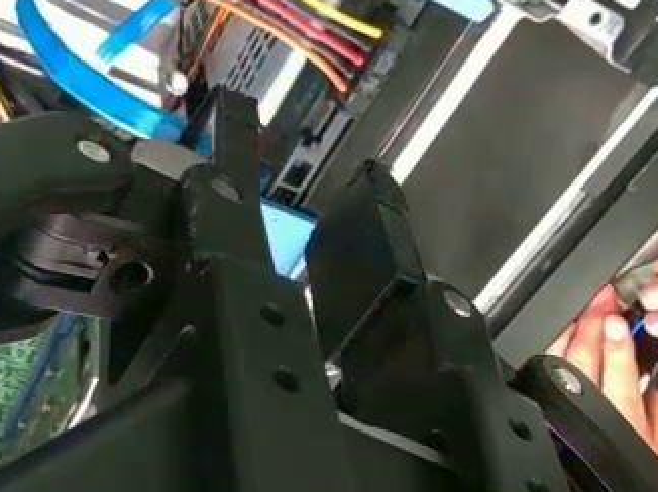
Between the point at <537, 426> and the point at <636, 51>, the one more in the foreground is the point at <537, 426>.
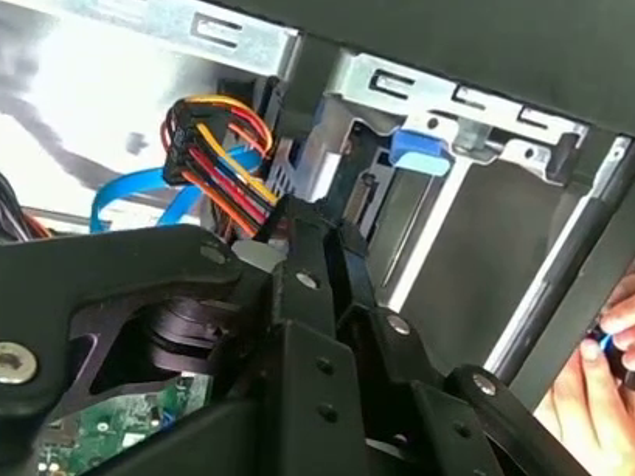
Between the point at <123, 410> and the point at <17, 135>, the one more in the foreground is the point at <17, 135>.
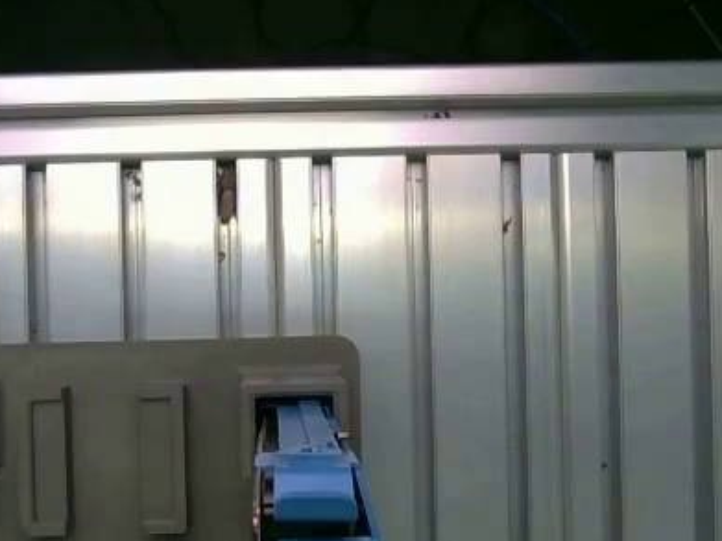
Between the point at <486, 375> and the point at <632, 8>, the one more in the foreground is the point at <486, 375>.
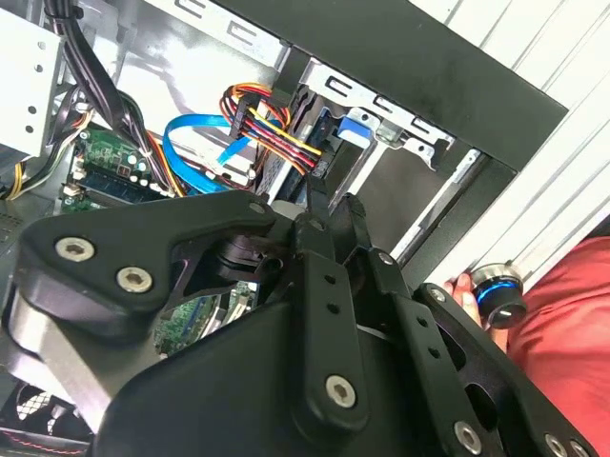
Between the point at <118, 334> and the point at <448, 282>, the one more in the foreground is the point at <118, 334>.
